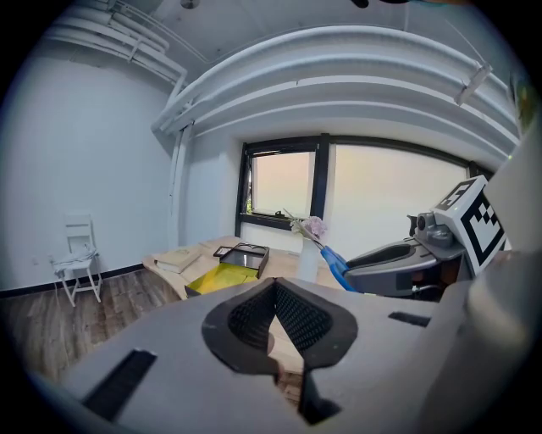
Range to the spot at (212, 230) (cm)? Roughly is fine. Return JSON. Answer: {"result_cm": 136}
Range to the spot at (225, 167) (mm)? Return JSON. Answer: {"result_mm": 1257}
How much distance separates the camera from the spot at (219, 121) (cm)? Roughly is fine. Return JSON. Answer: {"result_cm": 127}
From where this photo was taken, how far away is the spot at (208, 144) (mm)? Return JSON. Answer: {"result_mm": 1371}
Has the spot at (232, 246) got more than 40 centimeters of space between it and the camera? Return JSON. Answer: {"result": true}
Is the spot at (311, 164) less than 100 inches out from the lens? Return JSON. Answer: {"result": true}
